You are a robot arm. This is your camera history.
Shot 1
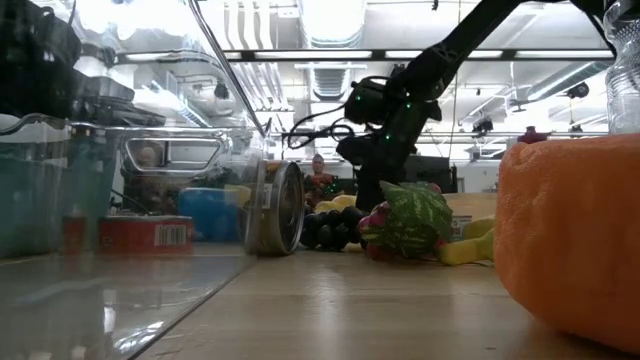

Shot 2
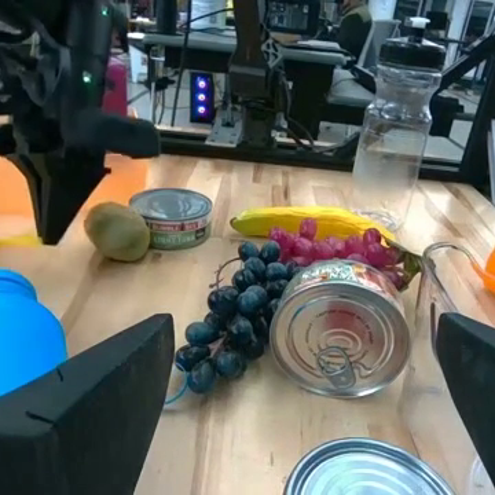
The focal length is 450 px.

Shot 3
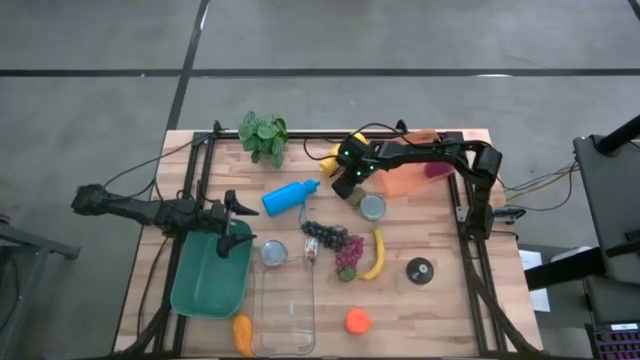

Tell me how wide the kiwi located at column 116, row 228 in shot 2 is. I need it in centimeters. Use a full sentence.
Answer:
The breadth of the kiwi located at column 116, row 228 in shot 2 is about 5.5 centimeters.
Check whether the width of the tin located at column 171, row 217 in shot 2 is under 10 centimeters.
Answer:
Yes
